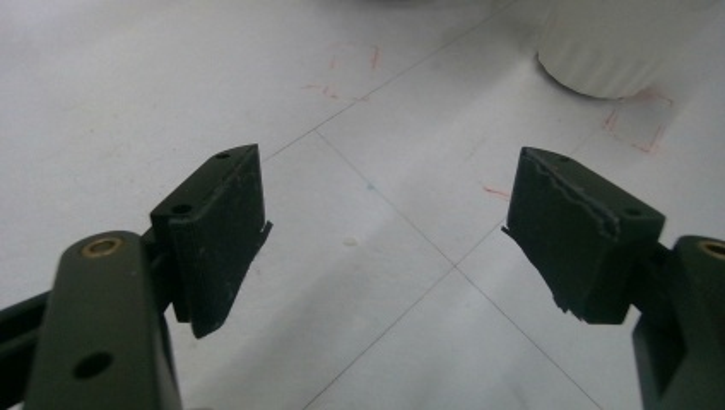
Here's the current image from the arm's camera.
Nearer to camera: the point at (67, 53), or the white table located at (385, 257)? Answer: white table located at (385, 257)
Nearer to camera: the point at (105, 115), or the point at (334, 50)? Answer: point at (105, 115)
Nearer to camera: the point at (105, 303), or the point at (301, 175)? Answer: point at (105, 303)
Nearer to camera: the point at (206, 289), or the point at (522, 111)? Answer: point at (206, 289)
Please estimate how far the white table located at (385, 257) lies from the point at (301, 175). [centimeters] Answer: 5.3
